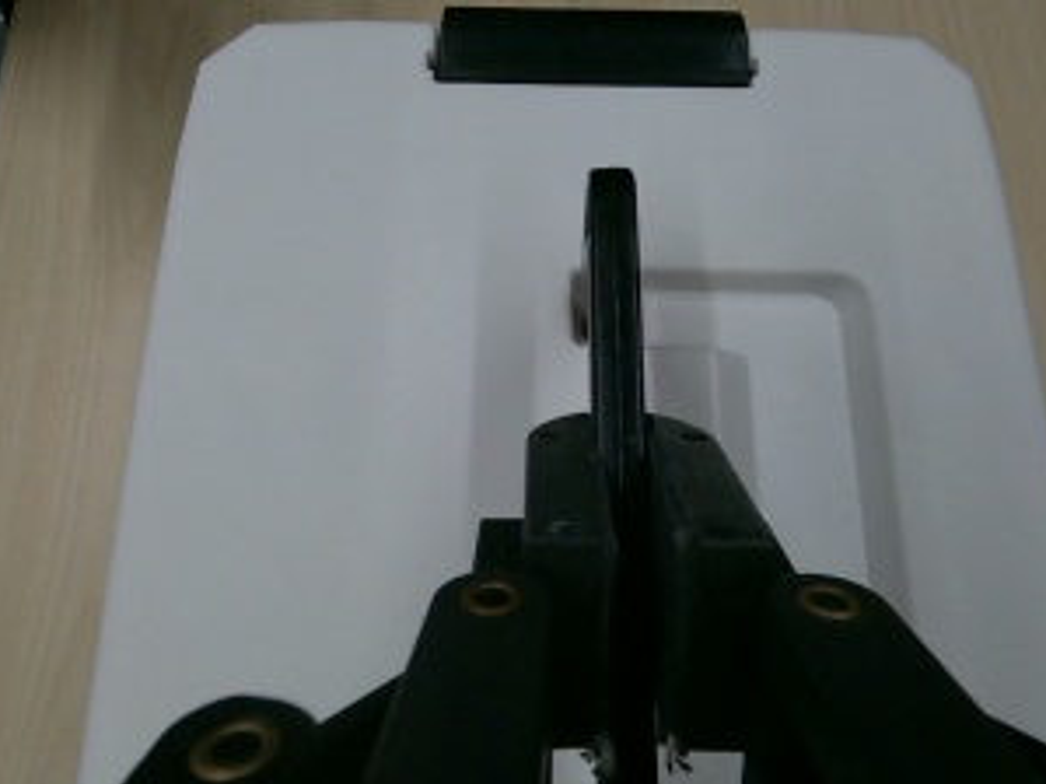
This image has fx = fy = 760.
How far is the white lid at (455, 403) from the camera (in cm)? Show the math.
Actual size ≈ 17.6 cm
Edge pixels: (129, 436), (1031, 345)
Size in the image = √((1031 − 129)² + (436 − 345)²) = 907 px
Distance = focal length × actual size ÷ size in the image = 760 × 17.6 ÷ 907 = 14.7 cm
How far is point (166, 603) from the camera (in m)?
0.115
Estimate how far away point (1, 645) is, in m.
0.266
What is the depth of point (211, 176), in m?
0.158
